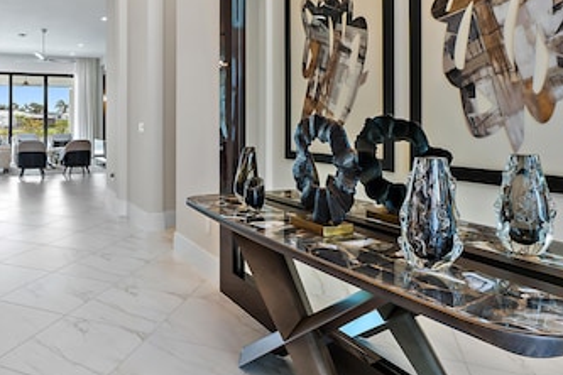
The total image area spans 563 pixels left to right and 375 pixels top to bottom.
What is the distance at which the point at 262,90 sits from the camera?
2652mm

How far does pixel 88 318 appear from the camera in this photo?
2.53 meters

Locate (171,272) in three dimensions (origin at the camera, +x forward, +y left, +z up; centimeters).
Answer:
(340, 82, -61)

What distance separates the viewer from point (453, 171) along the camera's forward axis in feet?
5.60

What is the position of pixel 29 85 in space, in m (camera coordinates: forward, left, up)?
(12.72, 7.66, 3.07)

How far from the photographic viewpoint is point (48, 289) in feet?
9.44

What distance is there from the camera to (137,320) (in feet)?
8.42

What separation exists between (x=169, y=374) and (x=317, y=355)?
66cm

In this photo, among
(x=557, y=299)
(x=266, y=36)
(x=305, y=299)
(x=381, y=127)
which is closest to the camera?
(x=557, y=299)

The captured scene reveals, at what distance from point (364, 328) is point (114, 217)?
12.6 feet

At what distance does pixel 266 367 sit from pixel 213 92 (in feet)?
5.69

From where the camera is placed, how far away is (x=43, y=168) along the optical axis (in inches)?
340

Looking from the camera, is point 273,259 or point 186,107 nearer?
point 273,259

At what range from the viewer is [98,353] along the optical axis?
2.16m

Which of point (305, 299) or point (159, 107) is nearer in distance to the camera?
point (305, 299)

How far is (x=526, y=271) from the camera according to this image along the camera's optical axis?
1.45 meters

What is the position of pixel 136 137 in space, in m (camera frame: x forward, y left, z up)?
(4.91, 1.61, 0.55)

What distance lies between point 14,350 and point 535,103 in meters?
2.30

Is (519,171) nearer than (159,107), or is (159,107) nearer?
(519,171)

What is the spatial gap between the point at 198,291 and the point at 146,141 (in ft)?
7.01

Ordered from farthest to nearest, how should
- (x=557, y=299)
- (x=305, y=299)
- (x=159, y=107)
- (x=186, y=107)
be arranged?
1. (x=159, y=107)
2. (x=186, y=107)
3. (x=305, y=299)
4. (x=557, y=299)

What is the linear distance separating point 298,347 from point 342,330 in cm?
28

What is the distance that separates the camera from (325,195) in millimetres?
1759
